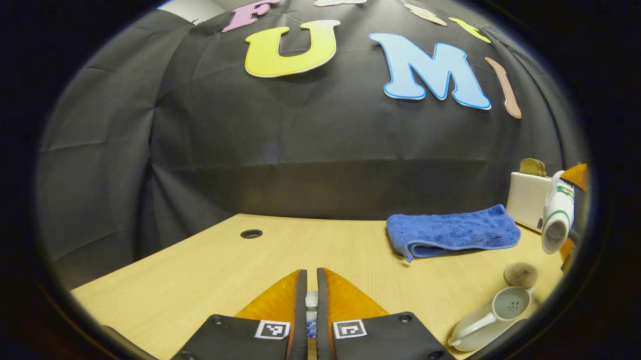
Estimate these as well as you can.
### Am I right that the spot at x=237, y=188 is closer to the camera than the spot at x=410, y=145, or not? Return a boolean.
False

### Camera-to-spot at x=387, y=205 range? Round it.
0.51 m

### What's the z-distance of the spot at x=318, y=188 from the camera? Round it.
0.53 m

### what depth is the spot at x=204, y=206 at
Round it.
0.61 m

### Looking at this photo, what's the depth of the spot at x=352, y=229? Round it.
0.47 m

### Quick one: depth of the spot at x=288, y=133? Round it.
0.52 m

